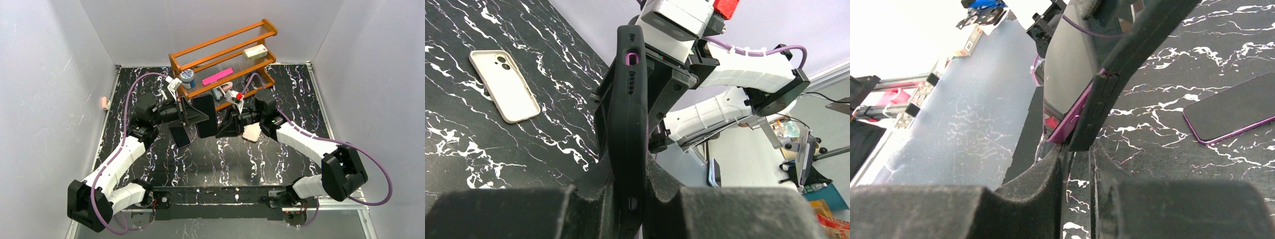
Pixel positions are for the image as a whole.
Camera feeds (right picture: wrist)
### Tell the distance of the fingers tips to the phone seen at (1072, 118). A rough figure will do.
5 centimetres

